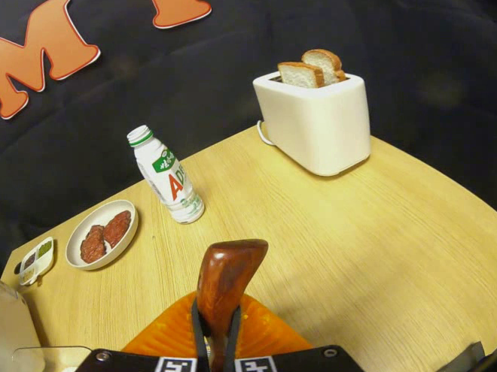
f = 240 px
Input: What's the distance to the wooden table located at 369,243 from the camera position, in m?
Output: 0.240m.
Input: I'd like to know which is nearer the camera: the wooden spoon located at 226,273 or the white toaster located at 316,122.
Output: The wooden spoon.
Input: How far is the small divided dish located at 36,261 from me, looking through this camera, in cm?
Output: 50.4cm.
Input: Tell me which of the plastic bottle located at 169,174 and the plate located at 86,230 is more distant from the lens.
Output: The plate.
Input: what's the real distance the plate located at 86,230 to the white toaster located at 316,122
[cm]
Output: 55.3cm.
